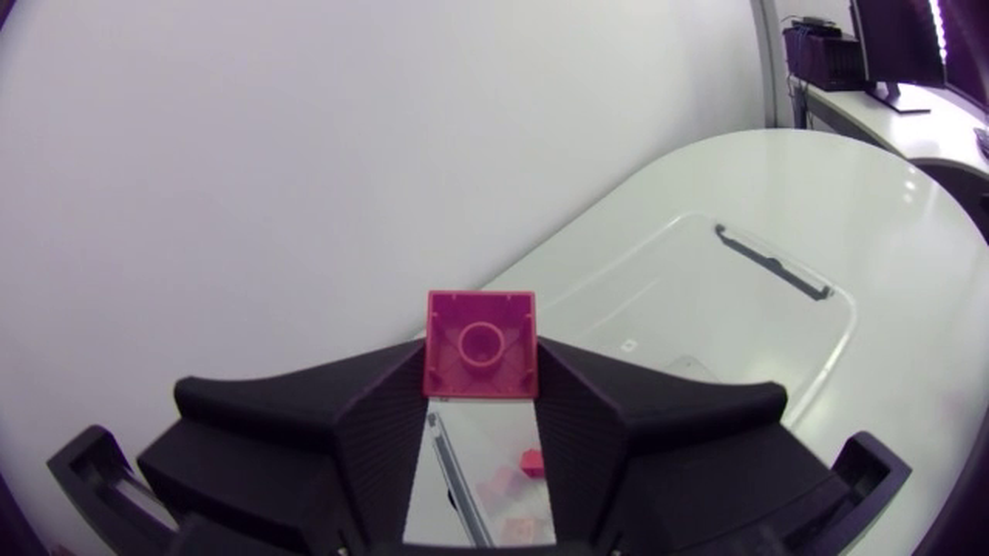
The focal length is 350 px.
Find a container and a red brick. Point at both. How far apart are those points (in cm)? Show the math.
Container: at (773, 331), depth ≈ 30.3 cm
Red brick: at (482, 343), depth ≈ 9.9 cm
Gap in the image plane ≈ 35.8 cm
Depth gap = 30.3 - 9.9 = 20.4 cm
Distance = sqrt(gap in the image plane^2 + depth gap^2) = sqrt(35.8^2 + 20.4^2) = 41.2 cm
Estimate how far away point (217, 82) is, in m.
0.291
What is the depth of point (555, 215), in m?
0.630
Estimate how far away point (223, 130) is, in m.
0.317
